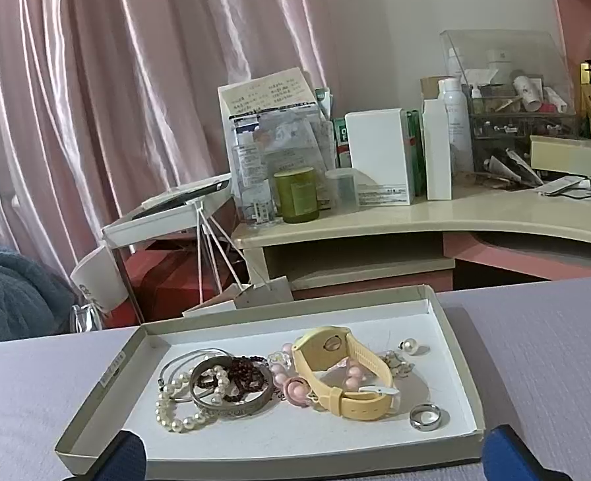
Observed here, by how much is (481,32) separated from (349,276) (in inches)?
29.81

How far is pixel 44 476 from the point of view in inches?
9.42

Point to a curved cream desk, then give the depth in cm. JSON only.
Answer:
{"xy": [547, 223], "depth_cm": 56.8}

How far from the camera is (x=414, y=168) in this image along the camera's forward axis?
2.537 feet

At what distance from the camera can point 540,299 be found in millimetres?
342

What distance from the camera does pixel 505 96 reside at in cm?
85.7

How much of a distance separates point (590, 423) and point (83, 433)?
1.222 feet

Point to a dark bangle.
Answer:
(231, 388)

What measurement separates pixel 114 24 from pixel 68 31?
133mm

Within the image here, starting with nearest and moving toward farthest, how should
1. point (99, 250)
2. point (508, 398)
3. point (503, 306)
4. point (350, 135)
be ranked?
point (508, 398)
point (503, 306)
point (99, 250)
point (350, 135)

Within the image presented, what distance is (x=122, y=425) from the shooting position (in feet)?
0.95

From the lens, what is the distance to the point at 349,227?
69.7cm

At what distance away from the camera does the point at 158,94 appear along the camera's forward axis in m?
0.96

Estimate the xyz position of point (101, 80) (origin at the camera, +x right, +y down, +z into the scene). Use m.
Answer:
(-0.530, -0.460, 0.976)

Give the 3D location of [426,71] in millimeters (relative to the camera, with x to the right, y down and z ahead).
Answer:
(334, -462, 979)

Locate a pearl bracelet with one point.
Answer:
(178, 418)

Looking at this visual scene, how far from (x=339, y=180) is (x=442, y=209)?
20.2cm

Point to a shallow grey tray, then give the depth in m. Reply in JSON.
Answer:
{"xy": [99, 415], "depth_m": 0.289}

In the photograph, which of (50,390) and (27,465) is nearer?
(27,465)

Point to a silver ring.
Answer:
[425, 416]

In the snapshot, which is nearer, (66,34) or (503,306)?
(503,306)

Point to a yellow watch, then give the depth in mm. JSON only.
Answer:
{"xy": [343, 369], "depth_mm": 308}

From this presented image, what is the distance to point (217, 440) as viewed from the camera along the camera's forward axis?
25.6 centimetres
